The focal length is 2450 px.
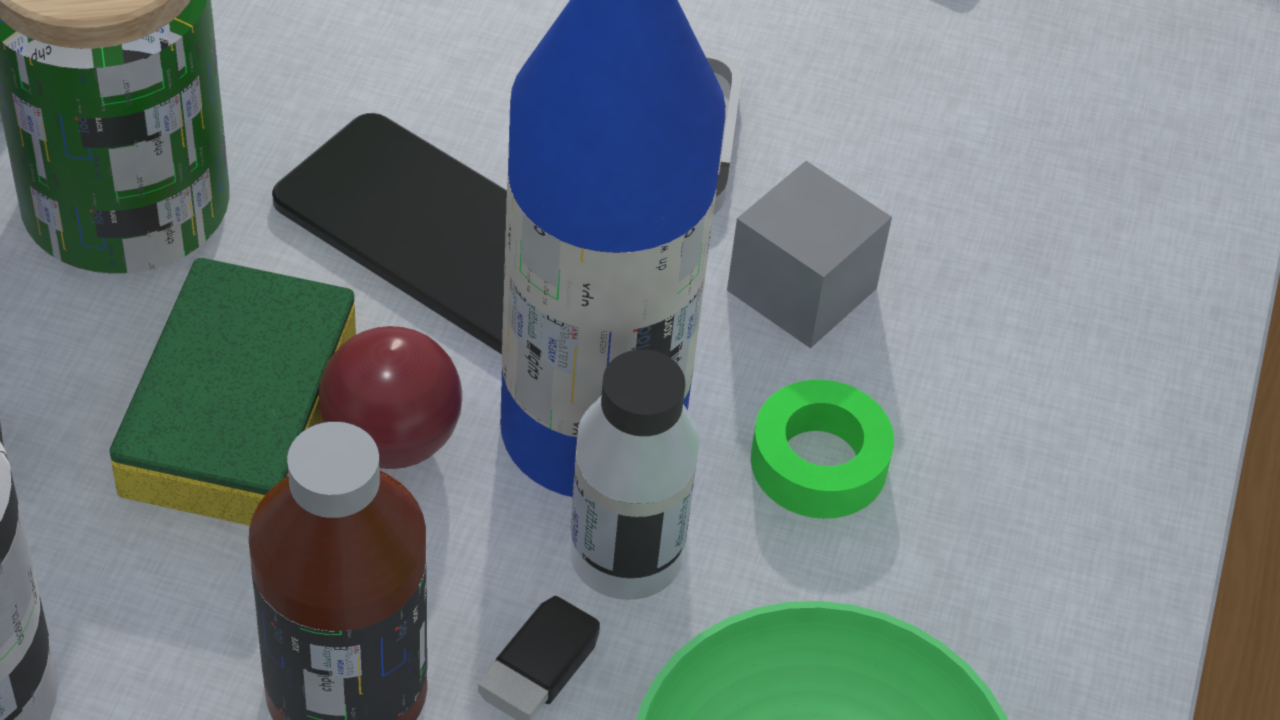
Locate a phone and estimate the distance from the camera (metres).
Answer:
[407,219], 1.058 metres

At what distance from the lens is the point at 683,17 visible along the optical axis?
82.9cm

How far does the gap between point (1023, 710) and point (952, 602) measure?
0.175 ft

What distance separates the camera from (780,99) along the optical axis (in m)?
1.130

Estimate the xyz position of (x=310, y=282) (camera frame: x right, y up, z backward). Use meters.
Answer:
(-0.135, 0.032, -1.003)

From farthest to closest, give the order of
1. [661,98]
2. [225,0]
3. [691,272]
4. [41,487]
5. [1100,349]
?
[225,0], [1100,349], [41,487], [691,272], [661,98]

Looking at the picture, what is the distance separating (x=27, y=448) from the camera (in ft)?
3.213

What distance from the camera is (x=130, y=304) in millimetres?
1029

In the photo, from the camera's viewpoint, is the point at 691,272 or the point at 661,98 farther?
the point at 691,272

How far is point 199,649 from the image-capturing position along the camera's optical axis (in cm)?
92.6

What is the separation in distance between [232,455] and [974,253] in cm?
34.2

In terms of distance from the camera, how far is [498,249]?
41.36 inches

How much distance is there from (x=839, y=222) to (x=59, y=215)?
323 mm

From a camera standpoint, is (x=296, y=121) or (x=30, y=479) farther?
(x=296, y=121)

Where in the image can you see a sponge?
(229,389)

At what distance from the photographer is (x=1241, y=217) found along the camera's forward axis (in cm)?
110.2

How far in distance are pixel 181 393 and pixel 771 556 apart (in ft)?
0.792

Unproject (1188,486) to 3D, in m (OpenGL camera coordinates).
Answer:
(0.225, -0.052, -1.004)

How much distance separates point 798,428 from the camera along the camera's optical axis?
1005mm
